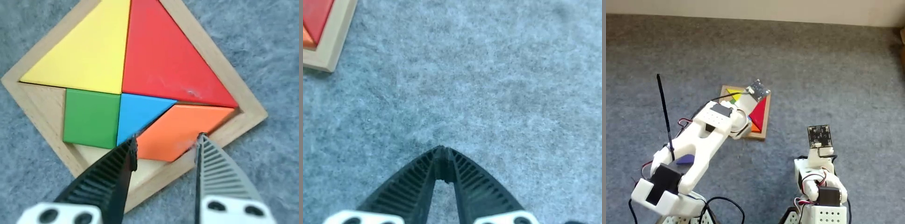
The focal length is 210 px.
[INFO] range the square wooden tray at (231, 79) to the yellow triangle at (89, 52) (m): 0.085
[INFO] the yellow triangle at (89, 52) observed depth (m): 0.128
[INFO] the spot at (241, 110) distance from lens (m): 0.119
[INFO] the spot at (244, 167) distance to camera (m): 0.131
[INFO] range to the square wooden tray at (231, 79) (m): 0.118
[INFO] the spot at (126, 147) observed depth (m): 0.116
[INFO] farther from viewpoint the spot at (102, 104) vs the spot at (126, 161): spot at (102, 104)
